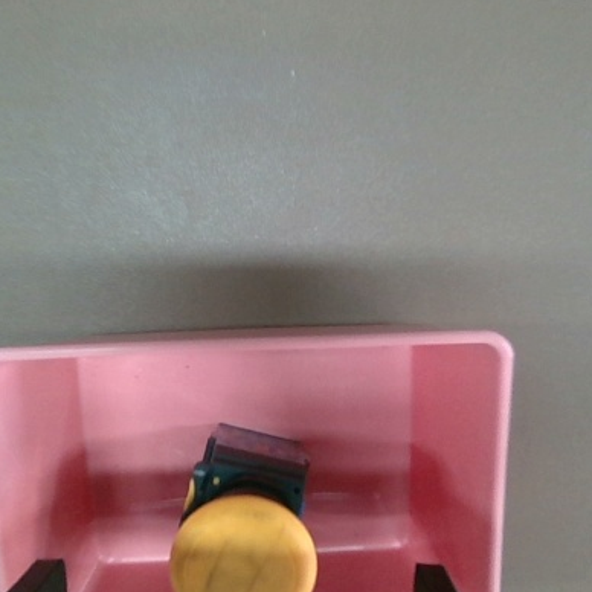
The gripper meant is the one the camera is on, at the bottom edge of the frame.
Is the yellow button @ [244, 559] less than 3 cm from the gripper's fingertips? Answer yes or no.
yes
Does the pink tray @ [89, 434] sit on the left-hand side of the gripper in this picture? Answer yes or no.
yes
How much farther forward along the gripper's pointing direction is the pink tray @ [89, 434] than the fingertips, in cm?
6.7 cm
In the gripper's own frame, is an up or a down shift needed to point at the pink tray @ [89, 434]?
up
